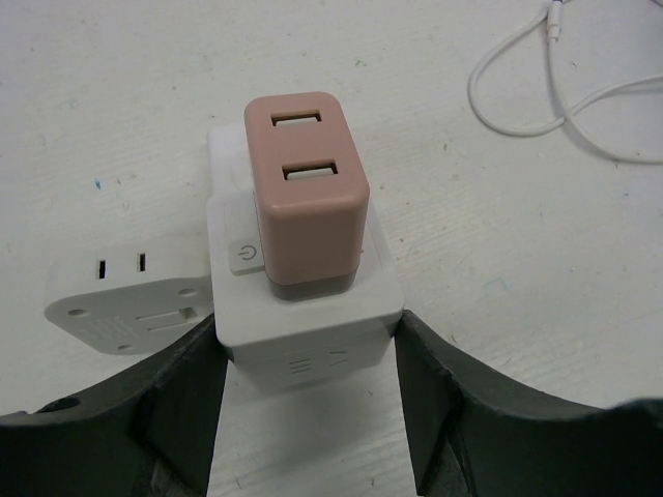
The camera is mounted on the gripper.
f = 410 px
finger-to-pink plug at (306, 192) gap - 7 cm
jaw tip to the socket at (306, 311) distance - 3 cm
